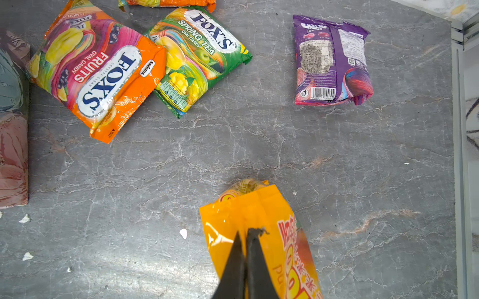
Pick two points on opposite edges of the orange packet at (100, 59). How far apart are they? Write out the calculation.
Actual size ≈ 11.7 cm
Opposite edges: (66, 107), (125, 26)
Size in the image = √((125 - 66)² + (107 - 26)²) = 100 px
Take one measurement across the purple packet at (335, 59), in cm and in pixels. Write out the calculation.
Actual size ≈ 11.3 cm
Opposite edges: (296, 60), (365, 59)
Size in the image = √((365 - 296)² + (60 - 59)²) = 69 px
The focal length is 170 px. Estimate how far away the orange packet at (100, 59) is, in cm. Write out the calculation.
Distance = focal length × actual size / size in the image = 170 × 11.7 / 100 = 19.9 cm
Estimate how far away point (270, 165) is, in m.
0.256
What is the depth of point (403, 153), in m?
0.288
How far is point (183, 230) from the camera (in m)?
0.226
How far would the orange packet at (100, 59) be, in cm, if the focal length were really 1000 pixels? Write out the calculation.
Distance = focal length × actual size / size in the image = 1000 × 11.7 / 100 = 117.0 cm
